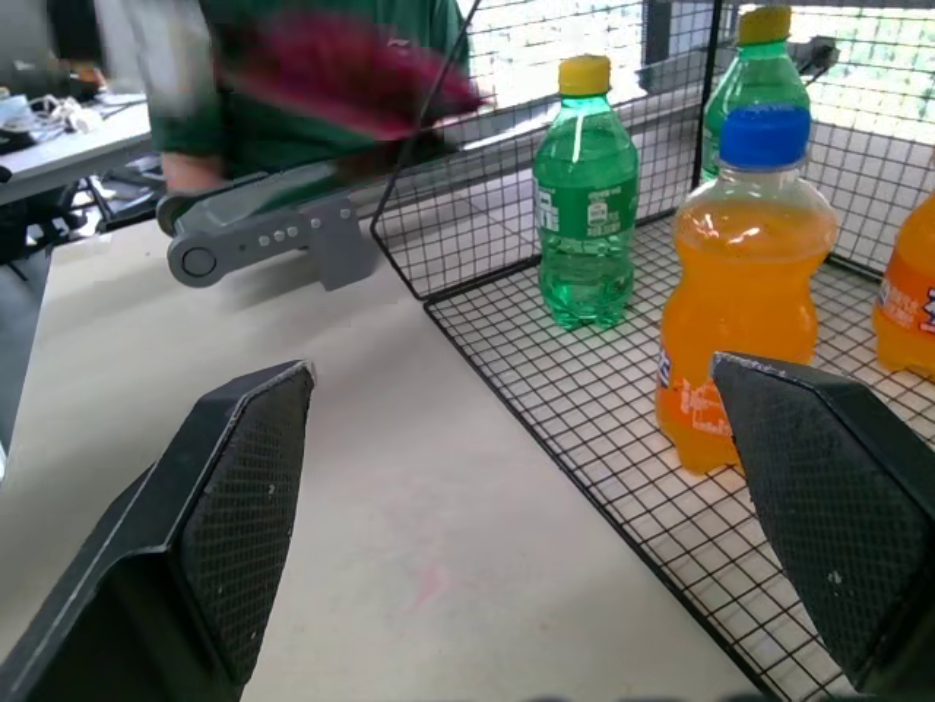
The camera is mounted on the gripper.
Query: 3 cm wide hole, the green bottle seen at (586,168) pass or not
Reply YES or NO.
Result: NO.
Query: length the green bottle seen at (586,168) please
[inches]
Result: 6.3 in.
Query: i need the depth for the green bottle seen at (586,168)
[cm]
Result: 32.5 cm.
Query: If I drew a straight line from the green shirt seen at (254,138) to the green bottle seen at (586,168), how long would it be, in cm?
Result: 59.9 cm.
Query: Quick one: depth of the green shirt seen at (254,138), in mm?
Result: 773 mm.
